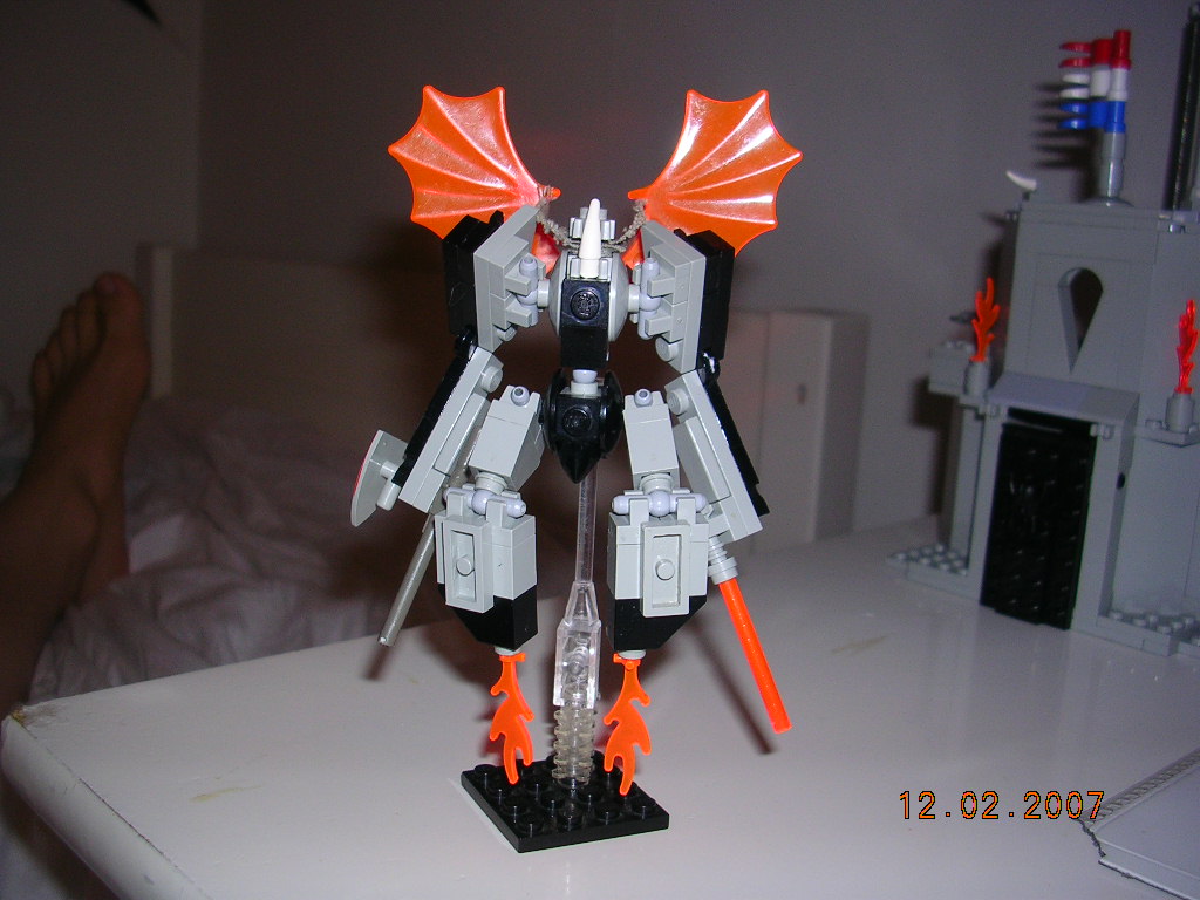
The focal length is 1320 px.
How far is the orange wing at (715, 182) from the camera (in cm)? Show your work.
Edges: (767, 93), (685, 235)
Real span ≈ 3.1 cm
Apparent span = √((767 − 685)² + (235 − 93)²) = 164 px
Depth = focal length × real span / apparent span = 1320 × 3.1 / 164 = 25.0 cm
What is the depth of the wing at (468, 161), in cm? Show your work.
Edges: (434, 88), (480, 220)
Real span ≈ 2.7 cm
Apparent span = √((480 − 434)² + (220 − 88)²) = 140 px
Depth = focal length × real span / apparent span = 1320 × 2.7 / 140 = 25.5 cm
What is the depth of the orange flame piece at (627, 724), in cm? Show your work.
Edges: (628, 657), (627, 795)
Real span ≈ 2.5 cm
Apparent span = √((628 − 627)² + (795 − 657)²) = 138 px
Depth = focal length × real span / apparent span = 1320 × 2.5 / 138 = 23.9 cm
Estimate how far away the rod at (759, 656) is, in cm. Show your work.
Edges: (726, 580), (784, 733)
Real span ≈ 2.9 cm
Apparent span = √((784 − 726)² + (733 − 580)²) = 164 px
Depth = focal length × real span / apparent span = 1320 × 2.9 / 164 = 23.3 cm
